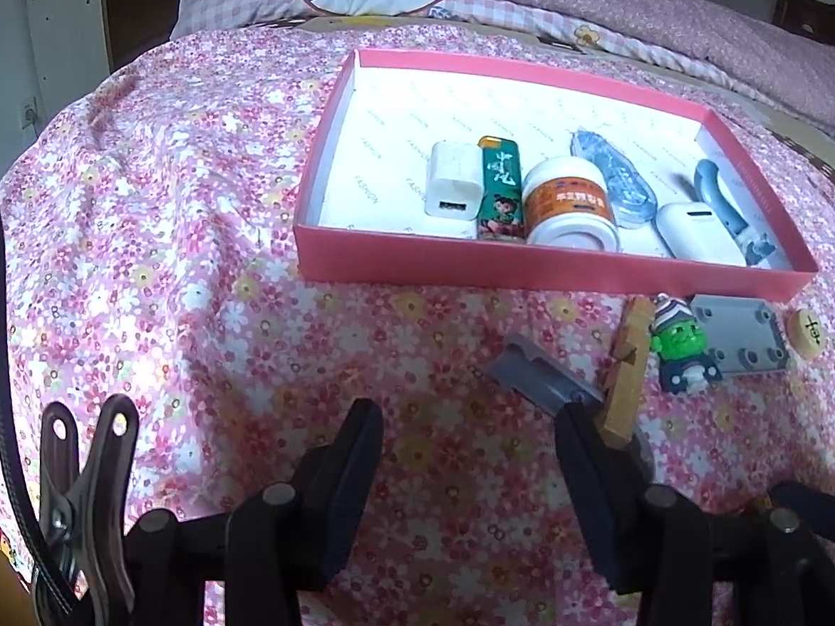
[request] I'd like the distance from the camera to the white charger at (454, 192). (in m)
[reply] I'd estimate 0.193 meters.
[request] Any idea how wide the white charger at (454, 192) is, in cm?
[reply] Roughly 2.5 centimeters.
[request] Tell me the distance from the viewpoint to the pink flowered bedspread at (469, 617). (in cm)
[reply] The pink flowered bedspread at (469, 617) sits about 11.2 centimeters away.
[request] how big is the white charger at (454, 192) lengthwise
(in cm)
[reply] It comes to about 3.6 centimeters.
